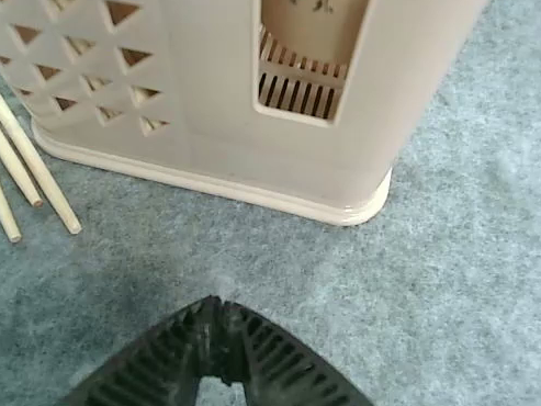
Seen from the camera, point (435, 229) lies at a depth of 18.9 centimetres.
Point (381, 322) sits 17.1 centimetres from the camera.
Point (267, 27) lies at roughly 12.8 centimetres from the camera.
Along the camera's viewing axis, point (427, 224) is 19.0 centimetres out.
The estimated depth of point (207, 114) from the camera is 14.9 centimetres.
